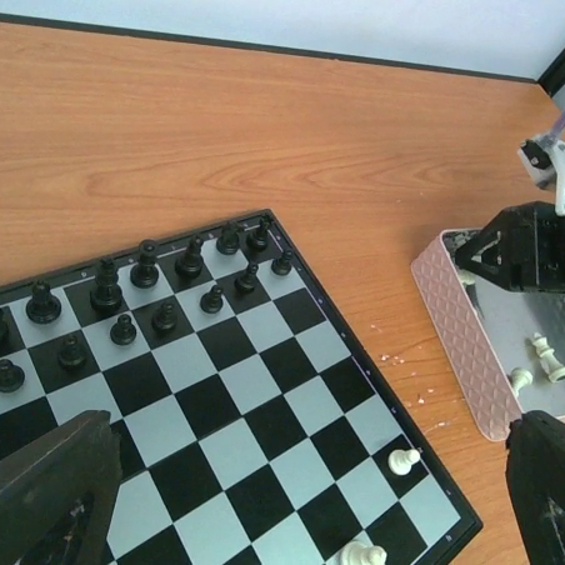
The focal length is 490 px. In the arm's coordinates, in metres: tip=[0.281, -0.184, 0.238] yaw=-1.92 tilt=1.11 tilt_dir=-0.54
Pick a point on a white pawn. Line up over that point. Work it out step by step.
White pawn: at (401, 459)
Where the gripper would land: (172, 559)
Error right in the image ~ 0.136 m
Error up in the image ~ 0.061 m
Image right, in the arm's axes = (cos(yaw), sin(yaw)) = (cos(-1.92), sin(-1.92)) = (-0.342, -0.940)
Image up, in the arm's axes = (-sin(yaw), cos(yaw)) = (0.940, -0.342)
Move = error right * image right + error up * image up = 0.136 * (-0.342, -0.940) + 0.061 * (0.940, -0.342) = (0.011, -0.149) m
New position = tip + move = (0.281, -0.184) + (0.011, -0.149) = (0.292, -0.333) m
Length of the move = sqrt(0.011**2 + (-0.149)**2) = 0.149 m
Lined up before the move (within 0.02 m)? 0.149 >= 0.02, so no
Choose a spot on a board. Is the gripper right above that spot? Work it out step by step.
Board: at (259, 424)
Where the gripper would land: (172, 559)
Error right in the image ~ 0.042 m
Error up in the image ~ 0.076 m
Image right, in the arm's axes = (cos(yaw), sin(yaw)) = (cos(-1.92), sin(-1.92)) = (-0.342, -0.940)
Image up, in the arm's axes = (-sin(yaw), cos(yaw)) = (0.940, -0.342)
Move = error right * image right + error up * image up = 0.042 * (-0.342, -0.940) + 0.076 * (0.940, -0.342) = (0.057, -0.065) m
New position = tip + move = (0.281, -0.184) + (0.057, -0.065) = (0.338, -0.249) m
Length of the move = sqrt(0.057**2 + (-0.065)**2) = 0.086 m
Lined up (within 0.02 m)? 0.086 >= 0.02, so no
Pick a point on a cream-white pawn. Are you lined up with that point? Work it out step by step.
Cream-white pawn: at (556, 371)
Where the gripper would land: (172, 559)
Error right in the image ~ 0.302 m
Error up in the image ~ 0.152 m
Image right, in the arm's axes = (cos(yaw), sin(yaw)) = (cos(-1.92), sin(-1.92)) = (-0.342, -0.940)
Image up, in the arm's axes = (-sin(yaw), cos(yaw)) = (0.940, -0.342)
Move = error right * image right + error up * image up = 0.302 * (-0.342, -0.940) + 0.152 * (0.940, -0.342) = (0.040, -0.336) m
New position = tip + move = (0.281, -0.184) + (0.040, -0.336) = (0.321, -0.520) m
Length of the move = sqrt(0.040**2 + (-0.336)**2) = 0.338 m
Lined up (within 0.02 m)? 0.338 >= 0.02, so no
